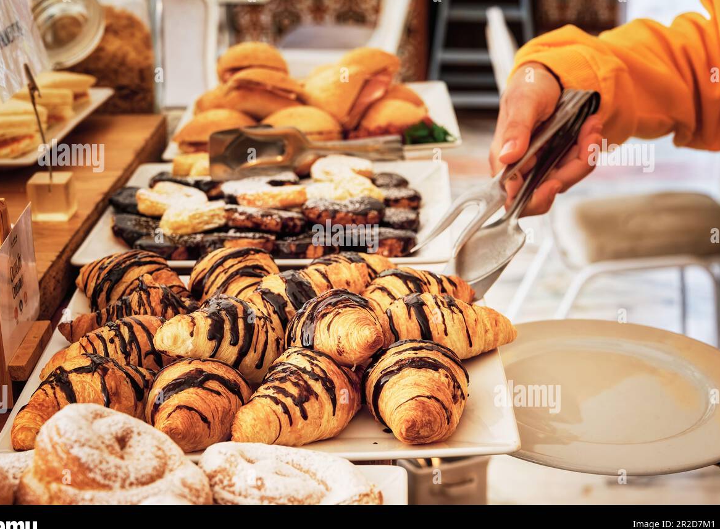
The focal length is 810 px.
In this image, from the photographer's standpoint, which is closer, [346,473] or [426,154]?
[346,473]

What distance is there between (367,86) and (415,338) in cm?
125

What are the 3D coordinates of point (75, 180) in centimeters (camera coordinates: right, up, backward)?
(-55, 16, -156)

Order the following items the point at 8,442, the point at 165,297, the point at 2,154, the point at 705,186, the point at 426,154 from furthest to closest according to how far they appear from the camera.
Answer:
1. the point at 705,186
2. the point at 426,154
3. the point at 2,154
4. the point at 165,297
5. the point at 8,442

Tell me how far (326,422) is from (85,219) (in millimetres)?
808

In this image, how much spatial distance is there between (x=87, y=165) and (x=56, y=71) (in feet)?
1.37

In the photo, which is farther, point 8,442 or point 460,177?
point 460,177

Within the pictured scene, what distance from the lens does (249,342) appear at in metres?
0.90

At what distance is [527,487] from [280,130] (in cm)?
149

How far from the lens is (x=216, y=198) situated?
1566 millimetres

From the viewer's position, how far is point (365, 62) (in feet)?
6.64

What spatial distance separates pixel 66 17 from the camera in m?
1.92

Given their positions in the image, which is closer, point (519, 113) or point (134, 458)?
point (134, 458)

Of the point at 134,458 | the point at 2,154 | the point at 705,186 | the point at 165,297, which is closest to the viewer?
the point at 134,458

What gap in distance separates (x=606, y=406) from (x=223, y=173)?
93 cm

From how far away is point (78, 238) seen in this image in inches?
54.6

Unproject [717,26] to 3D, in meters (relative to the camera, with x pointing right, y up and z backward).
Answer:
(0.71, 0.47, -1.61)

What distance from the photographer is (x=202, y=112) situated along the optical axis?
192cm

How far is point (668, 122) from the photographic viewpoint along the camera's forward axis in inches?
66.0

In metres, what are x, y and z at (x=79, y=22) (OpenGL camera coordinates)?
(-0.67, 0.58, -1.92)

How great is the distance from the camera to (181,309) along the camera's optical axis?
1.01m

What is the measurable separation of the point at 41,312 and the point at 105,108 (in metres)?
1.15
